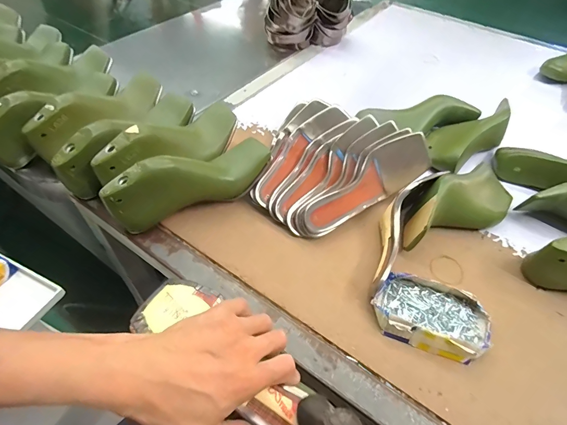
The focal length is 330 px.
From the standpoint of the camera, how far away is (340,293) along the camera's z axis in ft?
1.386

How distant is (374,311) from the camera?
399 millimetres

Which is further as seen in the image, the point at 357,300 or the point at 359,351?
the point at 357,300

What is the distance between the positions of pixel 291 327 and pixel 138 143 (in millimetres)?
319

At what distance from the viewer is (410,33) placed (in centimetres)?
94.8

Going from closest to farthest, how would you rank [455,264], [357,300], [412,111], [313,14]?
[357,300]
[455,264]
[412,111]
[313,14]

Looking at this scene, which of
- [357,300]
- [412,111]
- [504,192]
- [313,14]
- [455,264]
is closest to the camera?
[357,300]

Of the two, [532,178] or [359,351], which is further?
[532,178]

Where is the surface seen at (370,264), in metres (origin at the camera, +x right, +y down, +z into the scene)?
(0.118, 0.071, 0.452)

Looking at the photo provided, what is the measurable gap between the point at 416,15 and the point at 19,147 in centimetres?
111.3

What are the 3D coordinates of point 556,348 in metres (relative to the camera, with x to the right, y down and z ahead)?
(0.326, 0.163, 0.396)

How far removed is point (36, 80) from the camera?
568mm

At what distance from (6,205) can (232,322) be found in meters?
1.350

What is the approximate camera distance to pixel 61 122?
19.55 inches

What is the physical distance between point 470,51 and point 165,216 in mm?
934

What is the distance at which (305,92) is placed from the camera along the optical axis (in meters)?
0.734

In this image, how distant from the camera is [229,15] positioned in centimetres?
148.5

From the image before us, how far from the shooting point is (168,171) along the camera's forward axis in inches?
16.49

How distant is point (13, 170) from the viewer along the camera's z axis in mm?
528

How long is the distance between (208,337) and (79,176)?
341 millimetres

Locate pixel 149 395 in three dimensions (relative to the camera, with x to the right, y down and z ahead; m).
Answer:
(-0.090, 0.123, 0.223)

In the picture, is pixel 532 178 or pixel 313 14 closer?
pixel 532 178

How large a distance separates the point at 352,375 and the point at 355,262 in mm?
146
